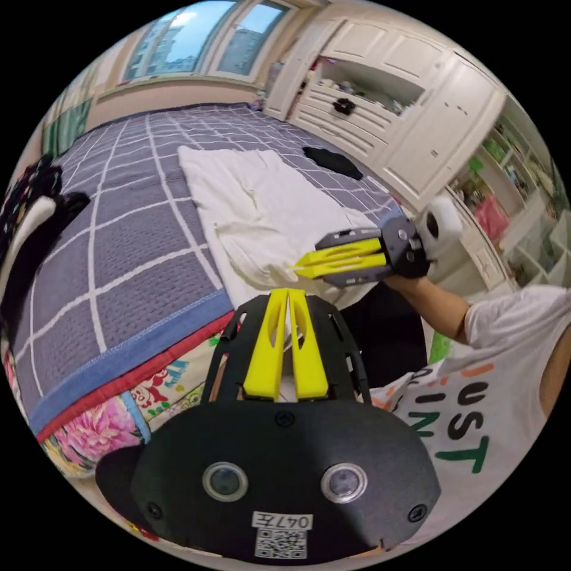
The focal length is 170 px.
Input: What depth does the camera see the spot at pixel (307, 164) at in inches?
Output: Depth: 32.0 inches.
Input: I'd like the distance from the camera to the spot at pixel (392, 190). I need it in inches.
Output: Approximately 42.8 inches.
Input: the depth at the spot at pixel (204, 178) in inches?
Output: Depth: 14.9 inches.
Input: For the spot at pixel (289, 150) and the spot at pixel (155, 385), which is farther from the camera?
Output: I think the spot at pixel (289, 150).
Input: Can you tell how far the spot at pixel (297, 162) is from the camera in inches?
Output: It's roughly 30.5 inches from the lens.
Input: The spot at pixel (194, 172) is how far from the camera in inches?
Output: I'd estimate 15.1 inches.
